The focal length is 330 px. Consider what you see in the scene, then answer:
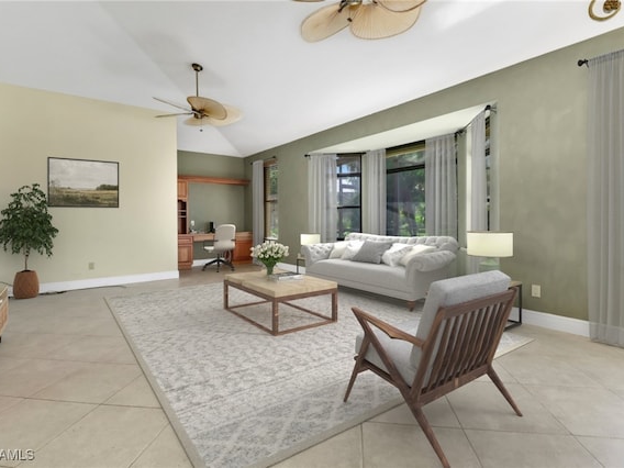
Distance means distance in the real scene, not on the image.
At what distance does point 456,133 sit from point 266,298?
13.3ft

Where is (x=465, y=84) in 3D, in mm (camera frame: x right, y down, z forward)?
(1943, -1902, 4244)

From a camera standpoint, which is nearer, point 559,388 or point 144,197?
point 559,388

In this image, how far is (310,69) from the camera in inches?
190

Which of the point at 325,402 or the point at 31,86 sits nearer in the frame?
the point at 325,402

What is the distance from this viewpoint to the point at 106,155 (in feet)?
19.3

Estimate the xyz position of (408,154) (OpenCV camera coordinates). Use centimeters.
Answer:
(178, -148, 620)

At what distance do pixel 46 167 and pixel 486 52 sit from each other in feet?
21.4

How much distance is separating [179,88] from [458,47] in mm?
4704

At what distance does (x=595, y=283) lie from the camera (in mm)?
3163

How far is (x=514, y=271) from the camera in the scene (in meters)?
3.89

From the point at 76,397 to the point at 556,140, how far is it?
15.6 feet

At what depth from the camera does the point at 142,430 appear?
1836mm

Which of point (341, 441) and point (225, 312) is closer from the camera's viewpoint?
point (341, 441)

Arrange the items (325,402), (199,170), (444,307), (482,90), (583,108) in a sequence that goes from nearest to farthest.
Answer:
(444,307) < (325,402) < (583,108) < (482,90) < (199,170)

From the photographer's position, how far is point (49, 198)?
545 centimetres

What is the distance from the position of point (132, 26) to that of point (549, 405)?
244 inches

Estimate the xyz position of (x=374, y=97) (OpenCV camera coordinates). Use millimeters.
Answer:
(929, -2051, 5007)

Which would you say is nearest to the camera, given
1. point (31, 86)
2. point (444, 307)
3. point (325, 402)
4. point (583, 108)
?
point (444, 307)

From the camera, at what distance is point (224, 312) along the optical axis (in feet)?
13.6

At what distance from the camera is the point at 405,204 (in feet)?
20.3

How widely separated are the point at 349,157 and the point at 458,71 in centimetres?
307

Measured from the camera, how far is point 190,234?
25.5 ft
